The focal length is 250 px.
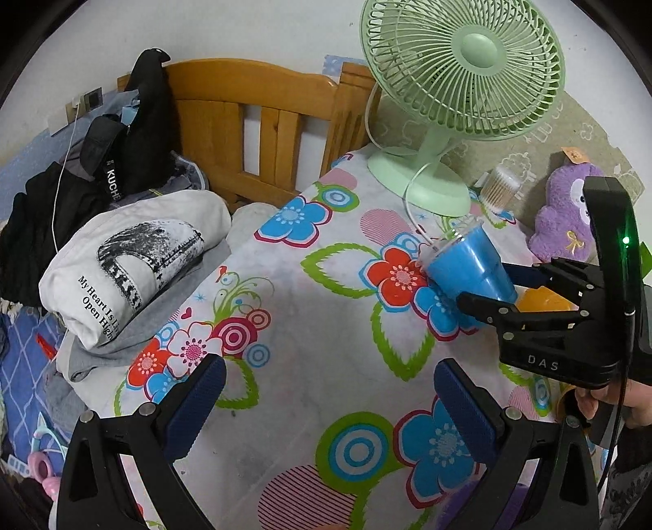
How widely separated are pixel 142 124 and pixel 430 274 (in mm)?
675

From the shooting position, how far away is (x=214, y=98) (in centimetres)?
42.8

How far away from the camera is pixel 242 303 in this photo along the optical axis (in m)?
0.177

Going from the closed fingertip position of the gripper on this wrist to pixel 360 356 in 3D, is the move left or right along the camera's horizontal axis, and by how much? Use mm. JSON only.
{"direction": "right", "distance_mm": 23}

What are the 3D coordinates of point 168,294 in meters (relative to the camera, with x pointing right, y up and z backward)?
(-0.230, -0.016, -0.309)

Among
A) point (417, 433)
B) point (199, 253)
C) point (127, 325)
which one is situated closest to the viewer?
point (417, 433)

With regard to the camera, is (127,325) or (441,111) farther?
(127,325)

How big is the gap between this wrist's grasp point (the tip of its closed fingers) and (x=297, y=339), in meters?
0.045

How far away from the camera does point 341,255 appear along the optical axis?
0.223 metres

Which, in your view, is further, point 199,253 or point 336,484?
point 199,253

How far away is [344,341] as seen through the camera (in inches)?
6.90

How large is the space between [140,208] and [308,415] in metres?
0.479

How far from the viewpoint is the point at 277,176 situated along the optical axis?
542 millimetres

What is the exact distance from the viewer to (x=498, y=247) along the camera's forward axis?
0.294 m

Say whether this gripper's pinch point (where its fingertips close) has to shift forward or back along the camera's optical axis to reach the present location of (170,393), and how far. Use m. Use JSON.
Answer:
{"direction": "back", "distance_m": 0.059}

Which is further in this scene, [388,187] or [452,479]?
[388,187]

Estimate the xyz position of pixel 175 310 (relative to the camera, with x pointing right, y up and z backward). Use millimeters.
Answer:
(-216, -37, -307)

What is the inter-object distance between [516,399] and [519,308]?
102 mm

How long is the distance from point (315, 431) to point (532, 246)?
42.2cm

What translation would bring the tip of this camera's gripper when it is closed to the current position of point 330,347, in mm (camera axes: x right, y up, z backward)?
(2, -9, -40)

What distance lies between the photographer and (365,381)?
0.160m

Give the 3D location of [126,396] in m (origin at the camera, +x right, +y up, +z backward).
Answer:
(-0.136, -0.076, -0.115)

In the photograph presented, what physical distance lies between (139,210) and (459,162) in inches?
23.71

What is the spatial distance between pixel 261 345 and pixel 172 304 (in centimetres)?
22.9

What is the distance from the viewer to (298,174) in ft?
1.779

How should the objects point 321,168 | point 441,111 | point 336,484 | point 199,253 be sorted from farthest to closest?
point 321,168 > point 199,253 > point 441,111 > point 336,484

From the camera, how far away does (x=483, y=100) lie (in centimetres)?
15.2
